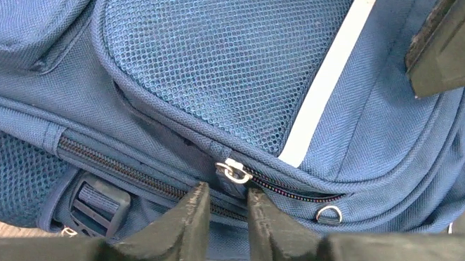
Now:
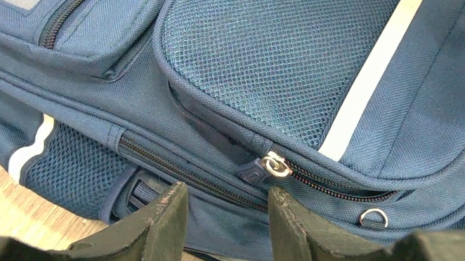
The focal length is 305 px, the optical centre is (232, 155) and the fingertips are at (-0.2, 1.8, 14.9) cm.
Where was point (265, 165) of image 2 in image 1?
[224, 173]
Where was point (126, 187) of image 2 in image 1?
[68, 191]
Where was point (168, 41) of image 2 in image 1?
[111, 34]
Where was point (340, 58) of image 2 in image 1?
[298, 56]
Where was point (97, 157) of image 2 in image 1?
[30, 158]
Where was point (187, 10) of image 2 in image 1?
out of view
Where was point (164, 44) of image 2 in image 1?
[106, 37]
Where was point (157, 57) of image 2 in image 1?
[98, 53]
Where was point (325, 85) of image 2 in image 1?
[284, 85]
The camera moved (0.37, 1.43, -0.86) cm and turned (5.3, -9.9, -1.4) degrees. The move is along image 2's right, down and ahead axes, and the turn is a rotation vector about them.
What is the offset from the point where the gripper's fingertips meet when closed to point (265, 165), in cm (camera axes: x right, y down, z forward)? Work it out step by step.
In image 1: (224, 173)
Lens distortion: small
With the camera's turn undone = (224, 173) rotated by (-5.3, 9.9, 1.4) degrees = (276, 202)
Disparity in y = 202 - 165 = 37 px
Pixels from centre = 202 - 155 = 47 px
Depth = (focal length · move down - pixels from centre · move ahead) / disparity = (305 · 1.43 - 47 · (-0.86)) / 37 = (436.15 - (-40.42)) / 37 = 476.57 / 37 = 12.9 cm
Right of the camera = (x - centre x) · depth / focal length = (265 - 232) · 12.9 / 305 = 1.4 cm
Down from the camera = (y - centre y) · depth / focal length = (165 - 155) · 12.9 / 305 = 0.4 cm
Offset = (right, down, depth) - fingertips = (1.4, 0.4, 12.9) - (-0.2, 1.8, 14.9) = (1.6, -1.4, -2.0) cm
Would the fingertips close on that exact spot? no
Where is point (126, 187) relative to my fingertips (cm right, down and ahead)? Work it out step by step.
In image 1: (68, 191)
Lens distortion: small
With the camera's turn undone = (68, 191) rotated by (-5.3, 9.9, 1.4) degrees = (128, 213)
Disparity in y = 213 - 187 = 26 px
Pixels from centre = 213 - 155 = 58 px
Depth = (focal length · move down - pixels from centre · move ahead) / disparity = (305 · 1.43 - 58 · (-0.86)) / 26 = (436.15 - (-49.88)) / 26 = 486.03 / 26 = 18.7 cm
Right of the camera = (x - centre x) · depth / focal length = (126 - 232) · 18.7 / 305 = -6.5 cm
Down from the camera = (y - centre y) · depth / focal length = (187 - 155) · 18.7 / 305 = 2.0 cm
Offset = (right, down, depth) - fingertips = (-6.5, 2.0, 18.7) - (-0.2, 1.8, 14.9) = (-6.3, 0.2, 3.8) cm
Would the fingertips close on that exact spot? no
